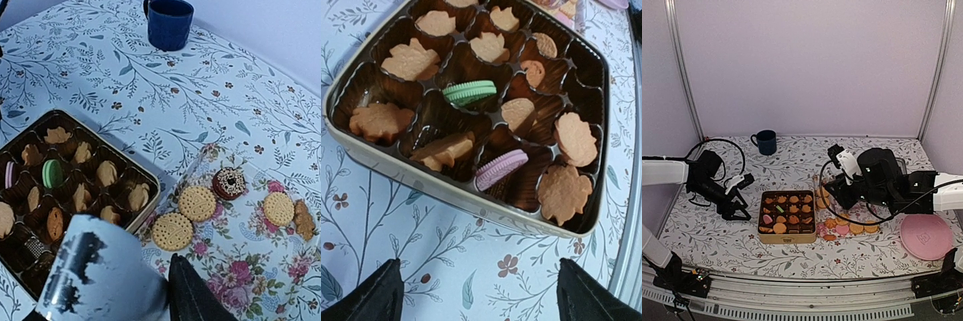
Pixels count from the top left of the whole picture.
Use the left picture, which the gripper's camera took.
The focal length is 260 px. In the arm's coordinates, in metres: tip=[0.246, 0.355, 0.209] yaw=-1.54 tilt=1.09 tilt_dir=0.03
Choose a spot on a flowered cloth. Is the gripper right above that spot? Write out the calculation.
Flowered cloth: at (221, 252)
Going straight down, the gripper lands at: (126, 269)
Offset right in the image ≈ 0.111 m
Offset up in the image ≈ 0.039 m
Image right, in the arm's axes = (cos(yaw), sin(yaw)) = (cos(-1.54), sin(-1.54)) = (0.031, -1.000)
Image up, in the arm's axes = (-sin(yaw), cos(yaw)) = (1.000, 0.031)
Move = offset right × image right + offset up × image up = 0.111 × (0.031, -1.000) + 0.039 × (1.000, 0.031) = (0.042, -0.110) m
Target = tip + move = (0.246, 0.355) + (0.042, -0.110) = (0.288, 0.245) m
Distance to move = √(0.042² + (-0.110)²) = 0.118 m
Lined up (within 0.02 m)? 0.118 ≥ 0.02, so no
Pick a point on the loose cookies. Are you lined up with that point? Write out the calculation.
Loose cookies: at (196, 203)
Going straight down, the gripper lands at: (126, 269)
Offset right in the image ≈ 0.084 m
Offset up in the image ≈ 0.101 m
Image right, in the arm's axes = (cos(yaw), sin(yaw)) = (cos(-1.54), sin(-1.54)) = (0.031, -1.000)
Image up, in the arm's axes = (-sin(yaw), cos(yaw)) = (1.000, 0.031)
Move = offset right × image right + offset up × image up = 0.084 × (0.031, -1.000) + 0.101 × (1.000, 0.031) = (0.104, -0.081) m
Target = tip + move = (0.246, 0.355) + (0.104, -0.081) = (0.350, 0.274) m
Distance to move = √(0.104² + (-0.081)²) = 0.132 m
Lined up (within 0.02 m)? 0.132 ≥ 0.02, so no
